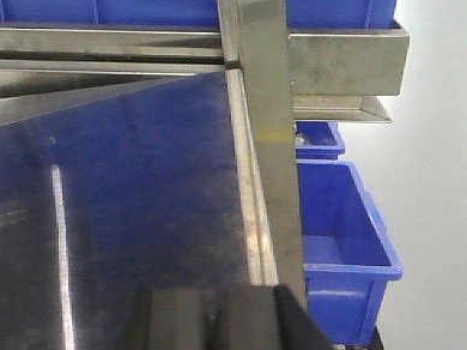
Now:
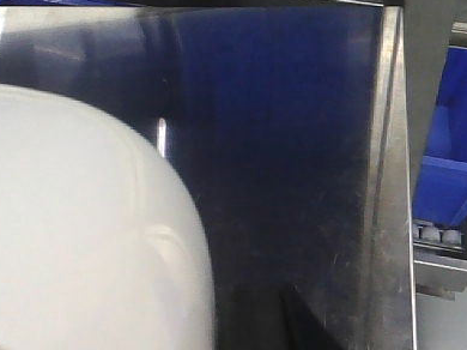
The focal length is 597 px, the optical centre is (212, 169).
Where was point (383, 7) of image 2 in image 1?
[224, 71]
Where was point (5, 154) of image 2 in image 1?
out of view
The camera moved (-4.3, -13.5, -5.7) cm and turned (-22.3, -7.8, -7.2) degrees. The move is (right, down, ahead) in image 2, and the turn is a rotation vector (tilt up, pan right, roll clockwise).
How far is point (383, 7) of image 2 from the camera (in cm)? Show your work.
In image 1: (224, 71)
Lens distortion: small
Without the rotation = (224, 71) rotated by (22.3, 7.8, 7.2) degrees = (346, -193)
Shift in y = -193 − 7 = -200 px
Pixels from centre = -193 − 169 = -362 px
Depth = (focal length × move down − pixels from centre × move ahead) ÷ shift = (597 × (-13.5) − (-362) × (-5.7)) ÷ (-200) = (-8059.5 − 2063.4) ÷ (-200) = -10122.9 ÷ (-200) = 50.6 cm
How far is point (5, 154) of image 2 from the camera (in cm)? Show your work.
In image 1: out of view, so can't triangulate
Estimated depth ≈ 9.2 cm
